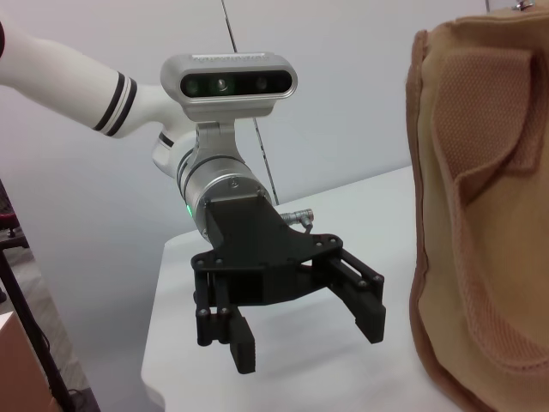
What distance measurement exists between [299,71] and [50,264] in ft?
1.65

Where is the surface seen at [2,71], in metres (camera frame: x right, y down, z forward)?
(-0.228, -0.111, 0.430)

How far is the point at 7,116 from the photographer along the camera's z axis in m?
0.77

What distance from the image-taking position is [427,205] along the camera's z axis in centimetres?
30.5

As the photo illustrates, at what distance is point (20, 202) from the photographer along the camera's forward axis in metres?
0.81

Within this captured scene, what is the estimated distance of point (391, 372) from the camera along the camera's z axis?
364 millimetres

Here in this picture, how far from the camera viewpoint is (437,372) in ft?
1.10

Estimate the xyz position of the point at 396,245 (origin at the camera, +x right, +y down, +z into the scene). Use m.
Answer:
(0.127, 0.042, 0.567)

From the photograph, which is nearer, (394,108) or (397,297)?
(397,297)

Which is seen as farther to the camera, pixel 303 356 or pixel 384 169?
pixel 384 169

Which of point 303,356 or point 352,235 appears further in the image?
point 352,235

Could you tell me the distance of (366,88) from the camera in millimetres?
830

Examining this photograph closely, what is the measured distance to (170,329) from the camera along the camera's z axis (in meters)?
0.51

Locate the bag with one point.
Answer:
[480,215]

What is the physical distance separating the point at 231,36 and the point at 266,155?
188mm

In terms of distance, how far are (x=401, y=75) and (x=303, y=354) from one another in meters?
0.56

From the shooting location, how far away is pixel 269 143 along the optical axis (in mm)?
832

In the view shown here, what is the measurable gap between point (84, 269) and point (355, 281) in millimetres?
658
